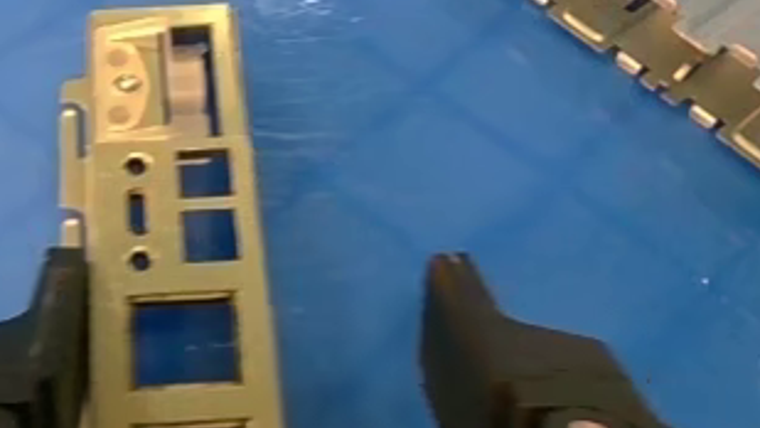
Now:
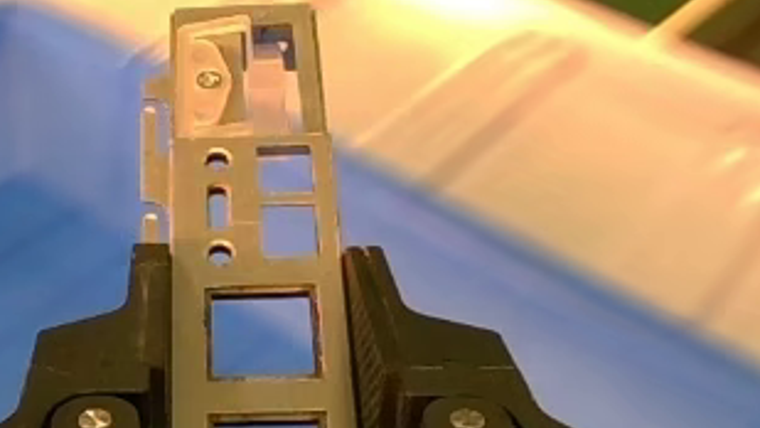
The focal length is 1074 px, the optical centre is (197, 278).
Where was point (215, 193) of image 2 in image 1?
moved
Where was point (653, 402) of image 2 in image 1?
out of view
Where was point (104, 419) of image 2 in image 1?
on the gripper
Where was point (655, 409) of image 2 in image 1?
out of view
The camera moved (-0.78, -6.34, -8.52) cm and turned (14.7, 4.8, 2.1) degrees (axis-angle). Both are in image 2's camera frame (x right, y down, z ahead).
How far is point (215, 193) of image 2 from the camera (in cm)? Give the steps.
Match in image 1: it moved, so can't triangulate
Depth by eye ~ 17.5 cm
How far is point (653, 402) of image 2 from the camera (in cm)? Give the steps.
Match in image 1: out of view, so can't triangulate
Depth by eye ~ 28.8 cm
